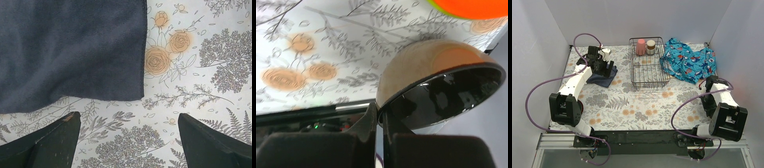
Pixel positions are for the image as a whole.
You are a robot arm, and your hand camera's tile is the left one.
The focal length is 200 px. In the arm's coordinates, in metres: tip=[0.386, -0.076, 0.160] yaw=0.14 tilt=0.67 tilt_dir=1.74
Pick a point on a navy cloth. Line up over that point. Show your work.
Navy cloth: at (54, 36)
Going straight down, the gripper lands at: (132, 87)
Gap right in the picture ≈ -0.104 m
Gap up in the picture ≈ 0.068 m
Picture right, in the arm's axes = (cos(yaw), sin(yaw)) = (cos(0.14), sin(0.14)) = (0.990, 0.140)
Picture up, in the arm's axes = (-sin(yaw), cos(yaw)) = (-0.140, 0.990)
Move = gap right × picture right + gap up × picture up = -0.104 × (0.990, 0.140) + 0.068 × (-0.140, 0.990) = (-0.112, 0.053) m
Goal = tip + move = (0.386, -0.076) + (-0.112, 0.053) = (0.274, -0.023) m
Distance to move = √((-0.112)² + 0.053²) = 0.124 m
Lined up to begin with (within 0.02 m)? 0.124 ≥ 0.02, so no
